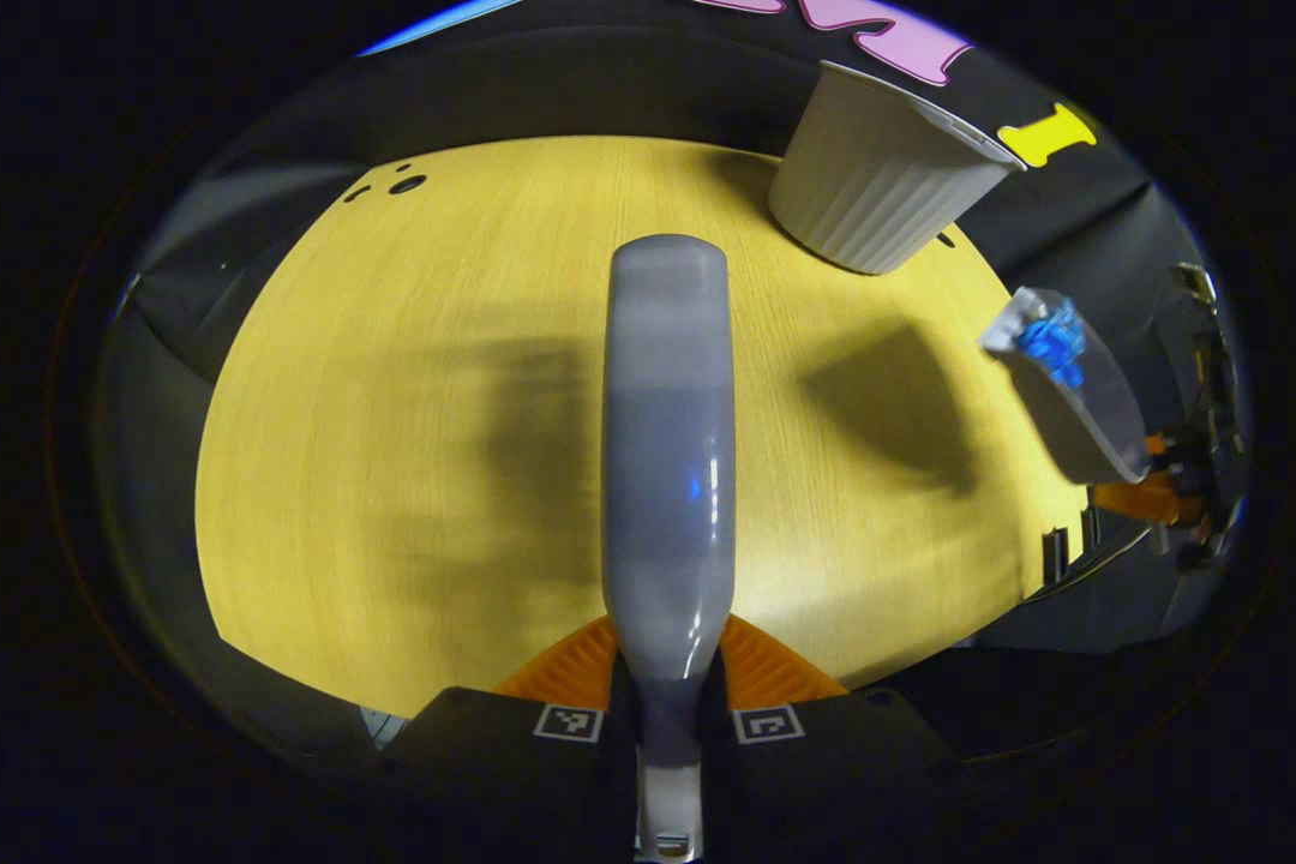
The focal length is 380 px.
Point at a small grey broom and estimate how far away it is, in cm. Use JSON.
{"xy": [669, 456], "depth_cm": 10.6}
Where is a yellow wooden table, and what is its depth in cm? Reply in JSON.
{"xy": [411, 456], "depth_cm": 19.9}
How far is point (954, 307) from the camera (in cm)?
34.3
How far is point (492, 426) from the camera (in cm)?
21.6
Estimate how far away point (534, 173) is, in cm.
29.6
